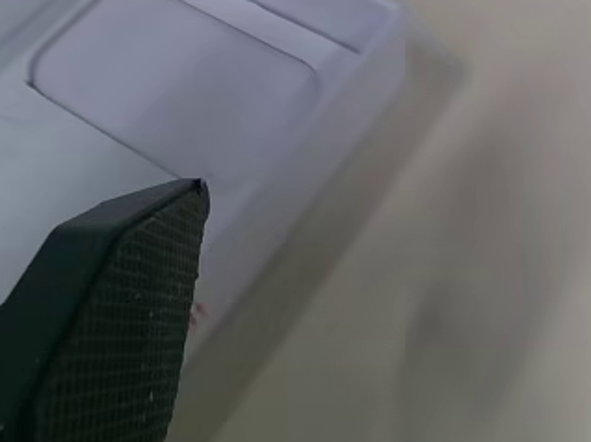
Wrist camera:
Which has the larger depth value, the spot at pixel x=270, y=305 or the spot at pixel x=264, y=28? Return JSON.
Answer: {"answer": "spot at pixel x=264, y=28"}
Which one is more distant from the lens: the spot at pixel x=315, y=281 or the spot at pixel x=586, y=398? Return JSON.
Answer: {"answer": "spot at pixel x=315, y=281"}
The spot at pixel x=387, y=312 is how far from the camera? [m] No need to be exact. Return JSON.
Answer: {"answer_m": 0.16}
